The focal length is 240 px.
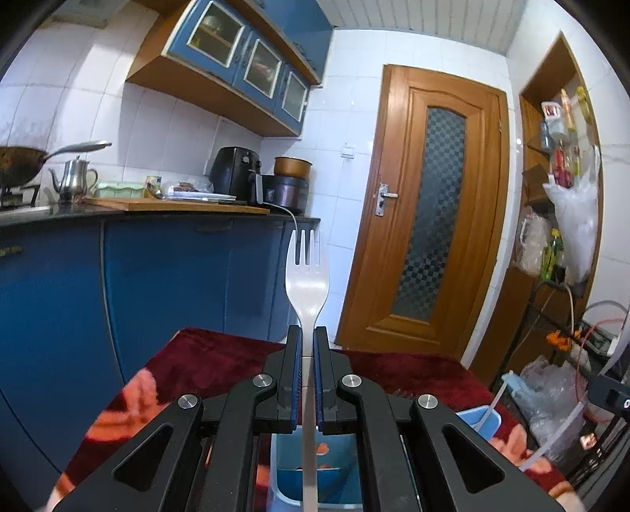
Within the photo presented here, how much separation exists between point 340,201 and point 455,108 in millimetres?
970

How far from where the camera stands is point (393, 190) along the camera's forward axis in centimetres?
122.9

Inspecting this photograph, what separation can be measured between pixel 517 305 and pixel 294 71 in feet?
5.757

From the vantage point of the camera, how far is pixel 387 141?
118.1 cm

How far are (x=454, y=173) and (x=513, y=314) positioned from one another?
2.694 feet

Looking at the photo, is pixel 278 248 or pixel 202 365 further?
pixel 278 248

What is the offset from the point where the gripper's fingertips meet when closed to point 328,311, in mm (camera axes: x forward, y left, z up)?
(1451, -123, -241)

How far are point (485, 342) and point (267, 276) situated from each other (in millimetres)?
1242

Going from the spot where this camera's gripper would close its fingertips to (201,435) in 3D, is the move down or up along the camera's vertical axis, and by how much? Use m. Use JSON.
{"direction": "down", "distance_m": 0.020}

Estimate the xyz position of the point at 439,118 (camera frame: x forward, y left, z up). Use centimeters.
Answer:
(107.2, -75.7, 88.3)

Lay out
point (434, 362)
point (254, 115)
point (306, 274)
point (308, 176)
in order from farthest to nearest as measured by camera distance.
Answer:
1. point (308, 176)
2. point (254, 115)
3. point (434, 362)
4. point (306, 274)

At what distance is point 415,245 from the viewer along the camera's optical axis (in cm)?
126.4

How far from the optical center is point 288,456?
133mm

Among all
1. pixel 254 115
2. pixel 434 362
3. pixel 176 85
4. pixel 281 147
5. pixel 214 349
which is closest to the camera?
pixel 214 349

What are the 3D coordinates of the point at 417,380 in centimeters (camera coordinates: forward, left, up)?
(35.5, -18.3, -18.9)

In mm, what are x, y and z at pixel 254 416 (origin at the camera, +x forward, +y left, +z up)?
(65, 17, -46)

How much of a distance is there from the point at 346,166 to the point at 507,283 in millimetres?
1158

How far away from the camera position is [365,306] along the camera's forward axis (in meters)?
1.397

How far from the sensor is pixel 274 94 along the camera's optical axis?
3.409 ft

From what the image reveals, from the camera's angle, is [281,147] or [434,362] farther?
[281,147]

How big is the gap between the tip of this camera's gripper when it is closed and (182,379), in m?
0.244

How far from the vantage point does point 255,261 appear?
1001 millimetres

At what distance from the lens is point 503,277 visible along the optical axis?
3.430 ft

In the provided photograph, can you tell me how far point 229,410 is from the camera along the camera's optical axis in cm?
6.3

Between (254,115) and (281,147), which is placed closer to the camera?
(254,115)

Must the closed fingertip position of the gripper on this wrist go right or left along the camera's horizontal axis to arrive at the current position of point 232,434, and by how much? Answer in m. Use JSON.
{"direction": "left", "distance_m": 0.021}

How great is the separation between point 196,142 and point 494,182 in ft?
5.510
